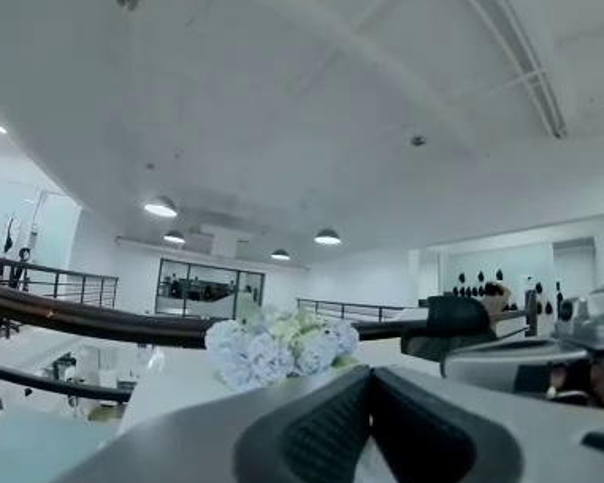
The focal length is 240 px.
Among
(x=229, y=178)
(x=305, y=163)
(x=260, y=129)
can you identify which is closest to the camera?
(x=260, y=129)

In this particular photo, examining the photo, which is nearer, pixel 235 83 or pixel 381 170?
pixel 235 83

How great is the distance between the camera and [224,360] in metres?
0.234

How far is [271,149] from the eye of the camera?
14.106ft

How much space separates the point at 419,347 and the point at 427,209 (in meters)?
3.955

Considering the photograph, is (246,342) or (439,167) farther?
(439,167)

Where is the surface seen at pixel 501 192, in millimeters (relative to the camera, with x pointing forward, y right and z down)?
(2811, 3035, -818)

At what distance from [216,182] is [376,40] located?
4.545 m

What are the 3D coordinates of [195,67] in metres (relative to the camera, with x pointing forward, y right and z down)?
(2.741, -1.481, -2.181)

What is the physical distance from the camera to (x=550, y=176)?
2.106m

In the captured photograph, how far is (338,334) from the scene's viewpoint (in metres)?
0.248

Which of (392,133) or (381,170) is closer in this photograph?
(392,133)

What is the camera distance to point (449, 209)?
3642 mm

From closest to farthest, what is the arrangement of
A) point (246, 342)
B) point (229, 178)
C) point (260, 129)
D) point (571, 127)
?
1. point (246, 342)
2. point (571, 127)
3. point (260, 129)
4. point (229, 178)

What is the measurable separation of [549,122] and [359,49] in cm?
271.0

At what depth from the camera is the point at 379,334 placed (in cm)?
88.8

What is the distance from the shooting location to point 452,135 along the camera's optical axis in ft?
9.603

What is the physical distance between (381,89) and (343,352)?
3.258 m

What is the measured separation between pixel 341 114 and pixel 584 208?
11.970 feet

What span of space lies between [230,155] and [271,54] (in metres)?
2.380

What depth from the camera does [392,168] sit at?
4.208m

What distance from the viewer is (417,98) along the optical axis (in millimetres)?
2516

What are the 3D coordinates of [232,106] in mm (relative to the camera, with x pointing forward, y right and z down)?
(3406, -1112, -1968)
